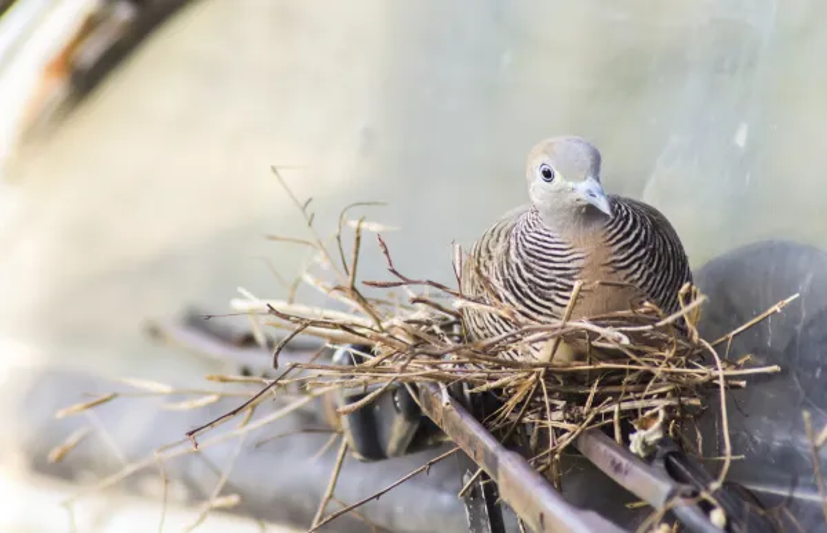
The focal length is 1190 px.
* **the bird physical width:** 8 centimetres
